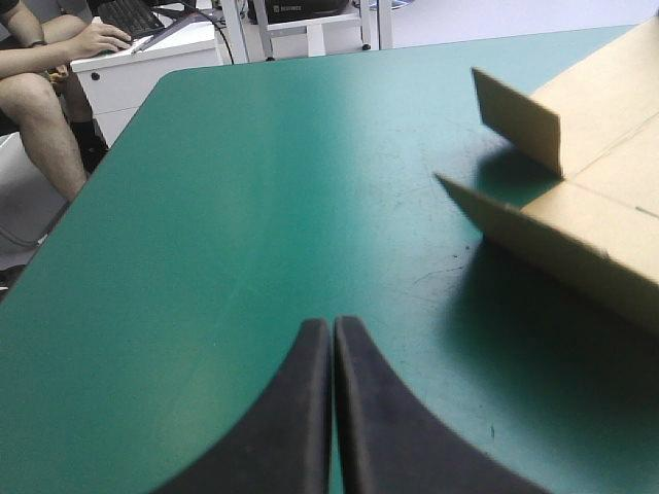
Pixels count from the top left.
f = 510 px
Query: gripper pushed 10 in where it points... still short of the box at pixel (589, 124)? Answer in JSON.
Result: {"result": true}
Query: I'm aiming for the box at pixel (589, 124): left or right from here? Answer in JSON.
Result: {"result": "right"}
